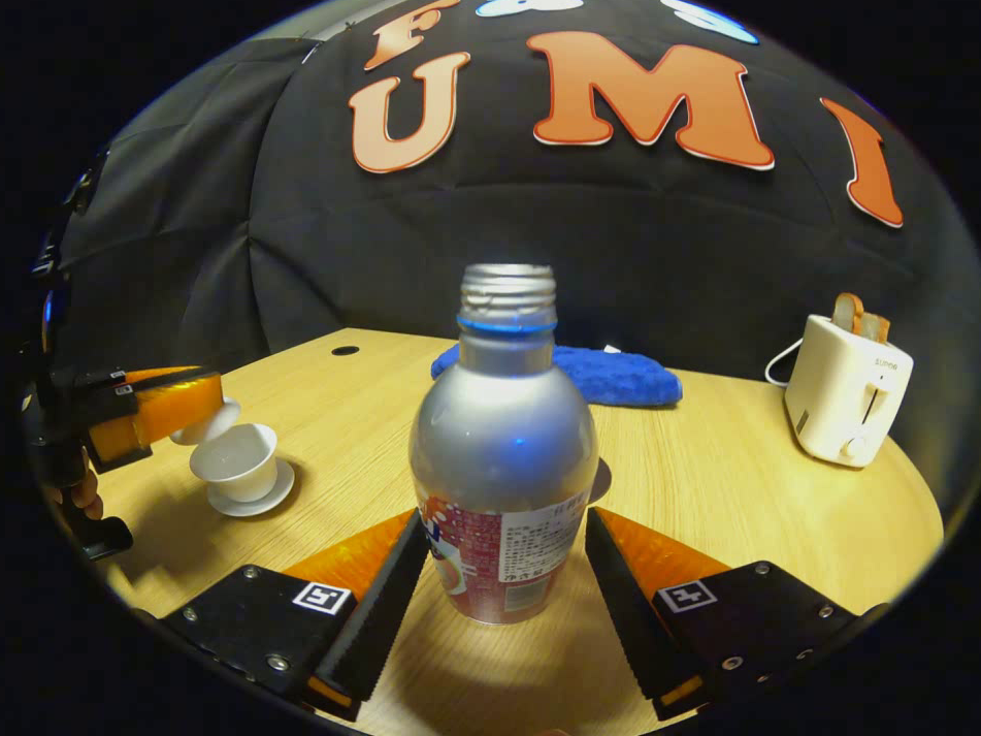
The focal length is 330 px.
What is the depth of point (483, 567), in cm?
9.3
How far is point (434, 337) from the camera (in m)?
0.595
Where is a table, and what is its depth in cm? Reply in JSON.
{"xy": [717, 478], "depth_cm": 22.9}
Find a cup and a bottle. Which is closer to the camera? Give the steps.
Cup: pixel (236, 461), depth ≈ 20.0 cm
Bottle: pixel (502, 447), depth ≈ 7.7 cm
Depths: 7.7 < 20.0
Closer: bottle
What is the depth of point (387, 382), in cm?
41.6
